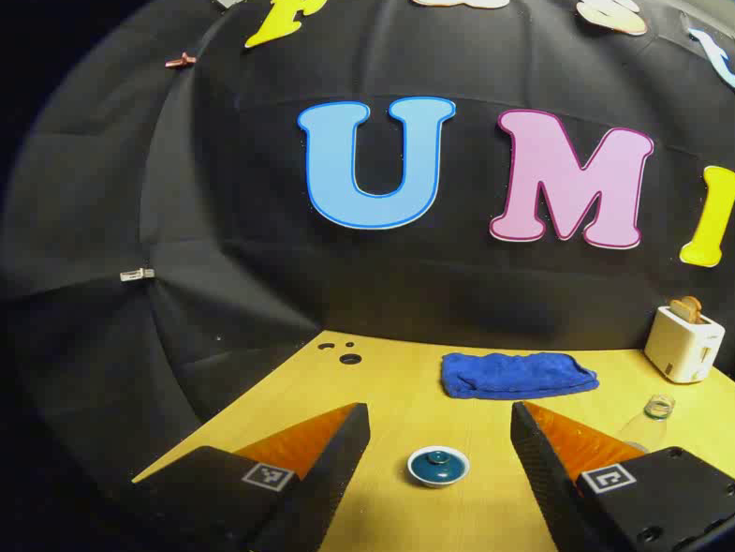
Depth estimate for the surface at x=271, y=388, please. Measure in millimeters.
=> 574 mm
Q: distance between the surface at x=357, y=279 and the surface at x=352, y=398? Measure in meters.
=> 0.313 m
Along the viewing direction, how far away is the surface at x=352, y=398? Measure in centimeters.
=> 54.9 cm
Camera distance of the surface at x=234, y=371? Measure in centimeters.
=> 81.4 cm
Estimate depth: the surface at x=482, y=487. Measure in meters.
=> 0.286 m
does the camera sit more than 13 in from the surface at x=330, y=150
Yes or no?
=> yes
